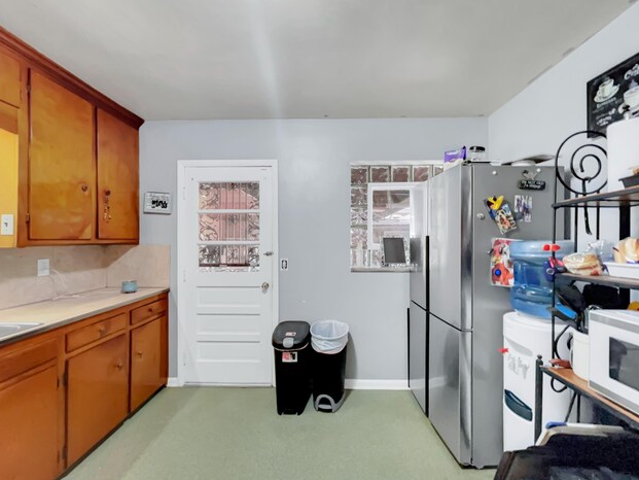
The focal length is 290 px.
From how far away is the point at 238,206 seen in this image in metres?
2.77

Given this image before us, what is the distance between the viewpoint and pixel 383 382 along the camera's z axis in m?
2.67

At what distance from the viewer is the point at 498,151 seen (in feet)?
8.30

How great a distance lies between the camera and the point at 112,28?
156 centimetres

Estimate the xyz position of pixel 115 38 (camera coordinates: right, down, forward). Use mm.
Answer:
(-1148, -1134, 1644)

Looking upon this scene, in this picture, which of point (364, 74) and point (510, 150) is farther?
point (510, 150)

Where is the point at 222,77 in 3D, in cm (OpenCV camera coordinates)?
(-67, -113, 203)

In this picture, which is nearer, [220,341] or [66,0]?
[66,0]

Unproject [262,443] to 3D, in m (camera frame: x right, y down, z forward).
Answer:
(-0.39, 1.40, 1.99)

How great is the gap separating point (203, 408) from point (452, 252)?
90.8 inches

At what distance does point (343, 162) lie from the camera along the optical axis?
271 cm

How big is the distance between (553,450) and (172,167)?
313 cm

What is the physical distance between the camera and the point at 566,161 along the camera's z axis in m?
1.83

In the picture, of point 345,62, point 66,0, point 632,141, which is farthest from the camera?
point 345,62

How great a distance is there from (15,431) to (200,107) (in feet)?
7.82

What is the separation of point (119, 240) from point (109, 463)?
5.34 feet

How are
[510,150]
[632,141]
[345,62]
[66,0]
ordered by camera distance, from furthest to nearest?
[510,150] → [345,62] → [66,0] → [632,141]

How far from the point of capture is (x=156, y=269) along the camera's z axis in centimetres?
276

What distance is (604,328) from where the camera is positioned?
1.06 meters

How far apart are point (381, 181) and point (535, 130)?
3.94ft

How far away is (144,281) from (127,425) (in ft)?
3.89

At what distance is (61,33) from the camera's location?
5.27ft
